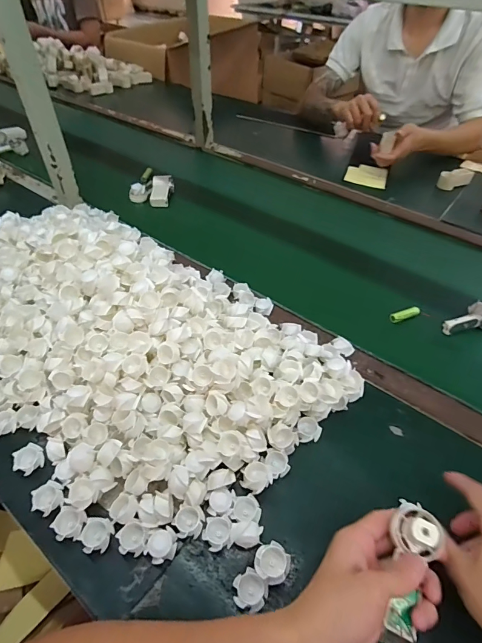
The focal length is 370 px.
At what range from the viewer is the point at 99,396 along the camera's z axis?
441mm

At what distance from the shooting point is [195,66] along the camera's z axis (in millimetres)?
938

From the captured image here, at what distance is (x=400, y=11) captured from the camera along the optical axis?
104.1 cm

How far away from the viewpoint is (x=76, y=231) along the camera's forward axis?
60.2cm

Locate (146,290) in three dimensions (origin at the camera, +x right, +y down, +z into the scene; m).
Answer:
(-0.122, -0.040, 0.481)

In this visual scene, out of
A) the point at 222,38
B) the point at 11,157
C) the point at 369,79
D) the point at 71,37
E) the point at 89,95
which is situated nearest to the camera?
the point at 11,157

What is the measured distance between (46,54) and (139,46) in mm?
380

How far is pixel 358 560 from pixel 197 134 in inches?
42.28

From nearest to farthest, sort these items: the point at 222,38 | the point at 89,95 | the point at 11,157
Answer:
the point at 11,157 → the point at 89,95 → the point at 222,38

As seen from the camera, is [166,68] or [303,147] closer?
[303,147]

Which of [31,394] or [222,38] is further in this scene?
[222,38]

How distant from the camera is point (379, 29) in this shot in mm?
1091

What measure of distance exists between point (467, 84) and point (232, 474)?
1.22 metres

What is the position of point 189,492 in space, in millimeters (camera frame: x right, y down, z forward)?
(-54, 182, 393)

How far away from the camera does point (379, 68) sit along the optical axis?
1136 millimetres

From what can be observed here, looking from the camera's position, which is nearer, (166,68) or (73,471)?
(73,471)

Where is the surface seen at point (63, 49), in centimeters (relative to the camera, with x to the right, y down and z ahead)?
(-73.2, -112.2, 152.7)

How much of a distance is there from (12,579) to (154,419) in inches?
26.12

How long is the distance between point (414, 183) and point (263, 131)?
2.002 feet

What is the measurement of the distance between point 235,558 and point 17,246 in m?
0.59

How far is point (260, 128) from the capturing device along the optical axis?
1.30 metres

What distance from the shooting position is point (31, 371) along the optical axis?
47.2 cm

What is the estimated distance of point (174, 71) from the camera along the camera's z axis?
1620 mm
